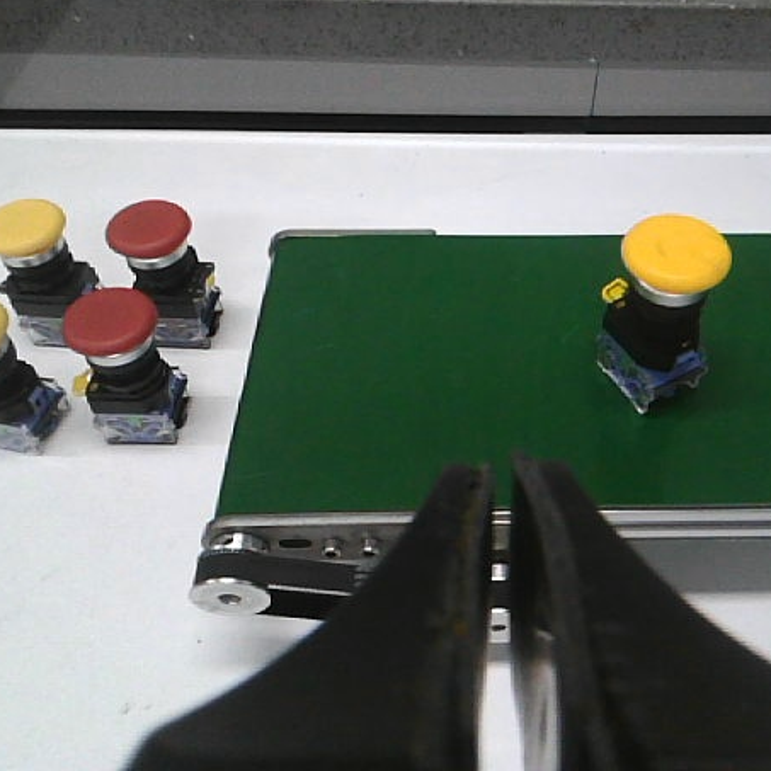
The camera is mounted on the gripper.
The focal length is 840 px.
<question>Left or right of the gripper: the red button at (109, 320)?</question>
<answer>Left!</answer>
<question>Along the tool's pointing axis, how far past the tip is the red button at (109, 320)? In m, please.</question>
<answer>Still 0.239 metres.</answer>
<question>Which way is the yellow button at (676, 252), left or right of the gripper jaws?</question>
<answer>Easy: right.</answer>
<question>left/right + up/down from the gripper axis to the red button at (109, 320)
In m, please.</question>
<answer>It's 0.160 metres to the left and 0.050 metres down in the gripper's frame.</answer>
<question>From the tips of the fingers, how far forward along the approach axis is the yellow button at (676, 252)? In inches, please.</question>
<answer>Around 7.7 inches to go.</answer>
